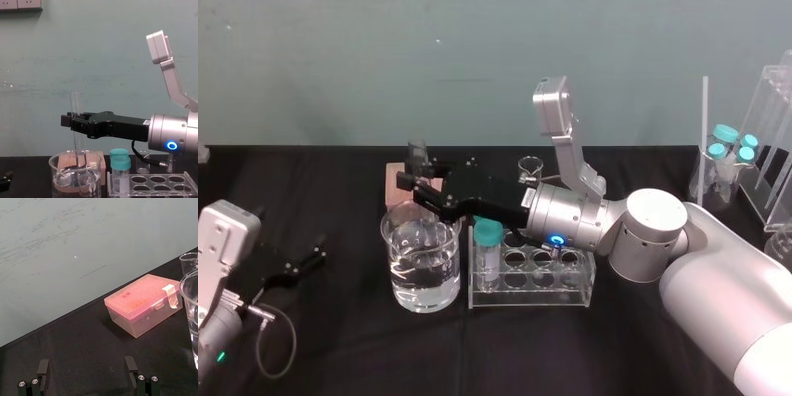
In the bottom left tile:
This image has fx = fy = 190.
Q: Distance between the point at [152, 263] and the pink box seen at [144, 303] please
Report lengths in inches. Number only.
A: 22.6
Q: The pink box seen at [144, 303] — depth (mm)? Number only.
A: 294
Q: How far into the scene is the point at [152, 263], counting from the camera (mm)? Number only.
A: 825
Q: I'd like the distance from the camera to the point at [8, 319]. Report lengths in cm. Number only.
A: 65.8
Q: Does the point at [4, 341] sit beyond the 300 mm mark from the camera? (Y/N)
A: Y.
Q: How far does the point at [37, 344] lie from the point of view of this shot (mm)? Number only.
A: 384
